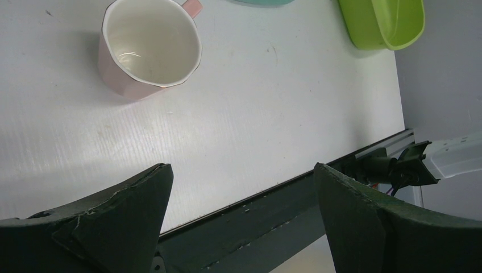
The lateral offset of the mug @ x=149, y=46 from the gripper fingertips is 109 millimeters to the left.
Measured along the approach axis, the fingertips are short of the mug @ x=149, y=46 by 183 millimeters.
